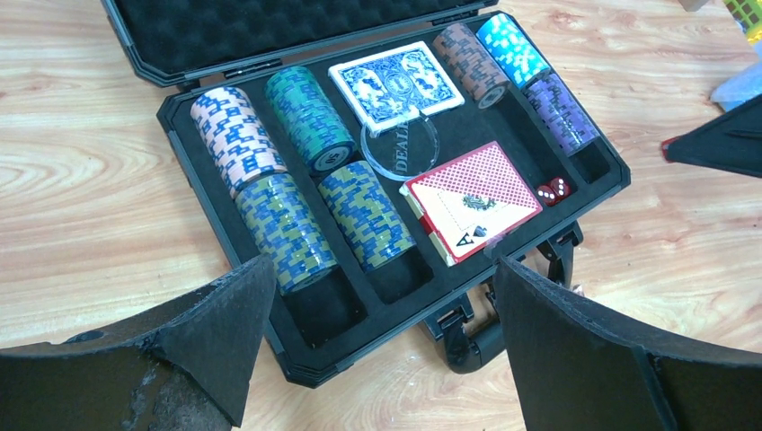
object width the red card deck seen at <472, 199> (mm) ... 64
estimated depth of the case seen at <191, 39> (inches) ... 11
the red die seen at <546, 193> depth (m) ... 0.32
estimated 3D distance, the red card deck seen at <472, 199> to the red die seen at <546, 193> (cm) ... 8
